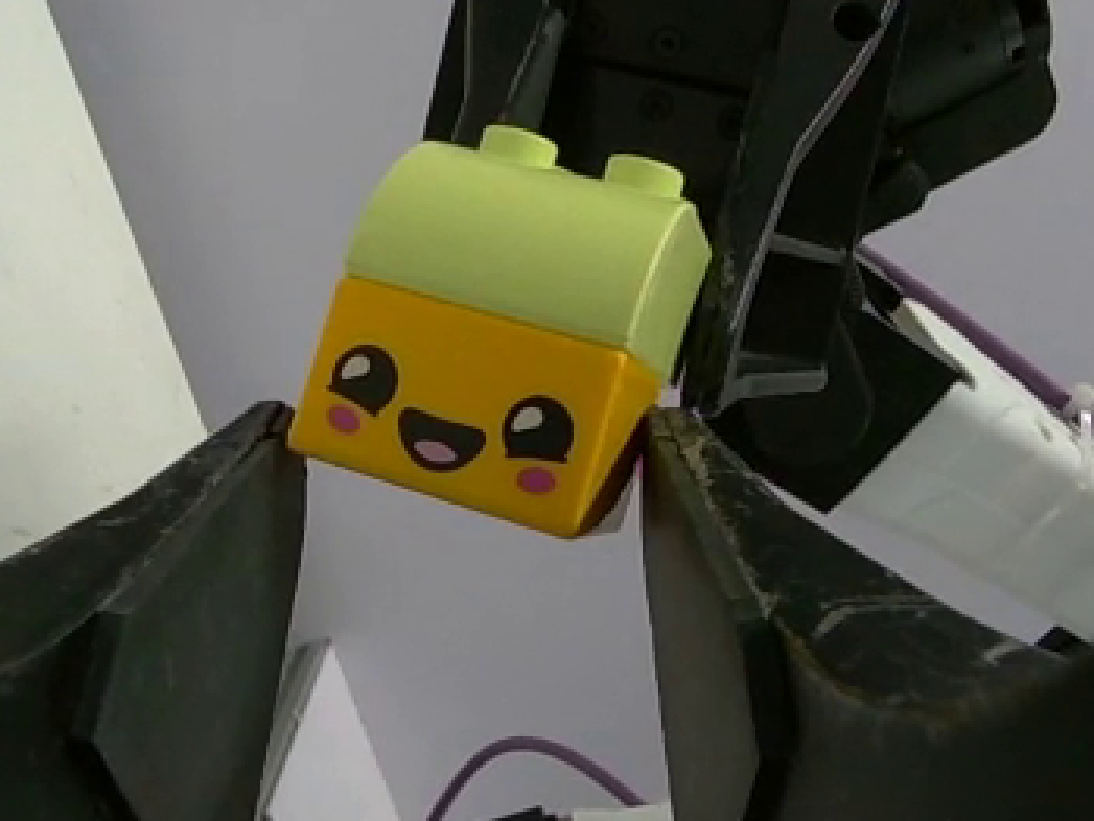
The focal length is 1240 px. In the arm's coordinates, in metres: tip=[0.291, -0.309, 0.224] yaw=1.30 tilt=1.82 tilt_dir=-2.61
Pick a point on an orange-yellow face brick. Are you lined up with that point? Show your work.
Orange-yellow face brick: at (496, 418)
Going straight down, the gripper lands: left of the image
Error right in the image ~ -0.003 m
Error up in the image ~ -0.025 m
Image right, in the arm's axes = (cos(yaw), sin(yaw)) = (cos(1.30), sin(1.30)) = (0.267, 0.964)
Image up, in the arm's axes = (-sin(yaw), cos(yaw)) = (-0.964, 0.267)
Move = error right * image right + error up * image up = -0.003 * (0.267, 0.964) + (-0.025) * (-0.964, 0.267) = (0.023, -0.010) m
Target = tip + move = (0.291, -0.309) + (0.023, -0.010) = (0.314, -0.319) m
Length of the move = sqrt(0.023**2 + (-0.010)**2) = 0.025 m
Lined up (within 0.02 m)? 0.025 >= 0.02, so no
